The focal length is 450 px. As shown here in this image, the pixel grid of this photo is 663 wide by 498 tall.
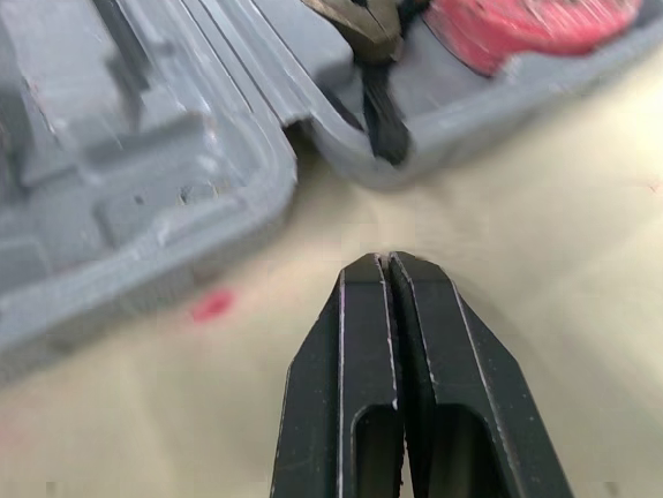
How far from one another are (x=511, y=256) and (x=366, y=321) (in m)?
0.05

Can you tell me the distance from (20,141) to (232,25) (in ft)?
0.17

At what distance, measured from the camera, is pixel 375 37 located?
4.28 inches

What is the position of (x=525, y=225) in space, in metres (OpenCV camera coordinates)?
(0.046, -0.006, 0.107)

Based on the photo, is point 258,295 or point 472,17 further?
point 472,17

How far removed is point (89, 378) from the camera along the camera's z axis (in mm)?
86

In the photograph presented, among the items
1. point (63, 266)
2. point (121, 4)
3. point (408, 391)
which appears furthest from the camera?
point (121, 4)

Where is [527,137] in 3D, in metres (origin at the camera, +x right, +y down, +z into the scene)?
(0.051, -0.029, 0.117)

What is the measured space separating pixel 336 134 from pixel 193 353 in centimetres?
5.2

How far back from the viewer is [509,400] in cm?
5.9

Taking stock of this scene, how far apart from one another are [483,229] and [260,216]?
0.177 ft

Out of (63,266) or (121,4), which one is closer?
(63,266)

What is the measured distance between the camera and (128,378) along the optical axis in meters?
0.09

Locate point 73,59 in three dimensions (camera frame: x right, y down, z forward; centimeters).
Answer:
(-5.8, -4.2, 10.1)

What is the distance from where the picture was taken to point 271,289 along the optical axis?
96 millimetres

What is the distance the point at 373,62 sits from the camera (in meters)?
0.11

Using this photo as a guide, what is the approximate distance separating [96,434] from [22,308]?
2.7cm

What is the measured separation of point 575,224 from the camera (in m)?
0.11

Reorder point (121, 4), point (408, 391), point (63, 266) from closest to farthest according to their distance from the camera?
1. point (408, 391)
2. point (63, 266)
3. point (121, 4)

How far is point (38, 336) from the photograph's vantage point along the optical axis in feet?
0.24

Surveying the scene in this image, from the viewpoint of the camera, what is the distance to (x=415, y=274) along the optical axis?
86 millimetres

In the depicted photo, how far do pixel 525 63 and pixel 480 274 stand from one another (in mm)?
54

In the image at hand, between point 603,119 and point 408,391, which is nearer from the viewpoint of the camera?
point 408,391
